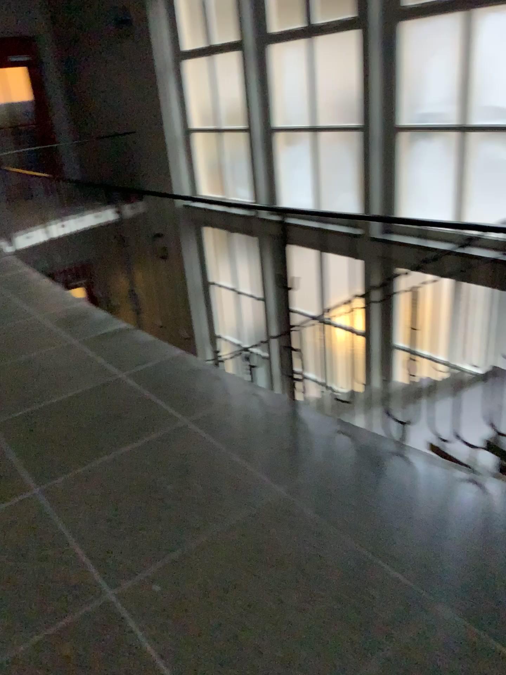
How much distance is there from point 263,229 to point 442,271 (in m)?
0.82

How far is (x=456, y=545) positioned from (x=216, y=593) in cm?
75

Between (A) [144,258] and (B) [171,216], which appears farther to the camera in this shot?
(A) [144,258]

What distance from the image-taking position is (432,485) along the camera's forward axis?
2.01 meters

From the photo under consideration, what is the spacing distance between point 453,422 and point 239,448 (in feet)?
3.32

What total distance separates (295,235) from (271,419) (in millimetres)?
820

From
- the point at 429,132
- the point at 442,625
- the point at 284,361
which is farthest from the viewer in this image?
the point at 429,132

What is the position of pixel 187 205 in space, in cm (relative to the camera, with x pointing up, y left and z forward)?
(62, 32, 279)

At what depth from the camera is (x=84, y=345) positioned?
3445 millimetres

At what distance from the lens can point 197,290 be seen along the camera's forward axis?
2.90 m

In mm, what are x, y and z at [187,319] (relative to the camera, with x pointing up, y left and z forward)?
(61, 358, 3105)

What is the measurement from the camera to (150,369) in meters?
3.08

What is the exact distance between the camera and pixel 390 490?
2.01 meters

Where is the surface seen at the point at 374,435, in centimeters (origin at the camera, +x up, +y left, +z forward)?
(-44, -51, 236)

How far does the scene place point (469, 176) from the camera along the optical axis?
14.3 feet

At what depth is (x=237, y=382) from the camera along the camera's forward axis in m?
2.86

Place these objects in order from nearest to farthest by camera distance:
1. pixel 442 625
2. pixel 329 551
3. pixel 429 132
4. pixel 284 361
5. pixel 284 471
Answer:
pixel 442 625 → pixel 329 551 → pixel 284 471 → pixel 284 361 → pixel 429 132

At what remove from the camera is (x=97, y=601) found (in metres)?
1.66

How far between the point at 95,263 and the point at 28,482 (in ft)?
7.32

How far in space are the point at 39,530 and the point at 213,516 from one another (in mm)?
611

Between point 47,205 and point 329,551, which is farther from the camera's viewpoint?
point 47,205

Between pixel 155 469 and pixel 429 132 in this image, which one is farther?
pixel 429 132

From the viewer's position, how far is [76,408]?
2.74 metres
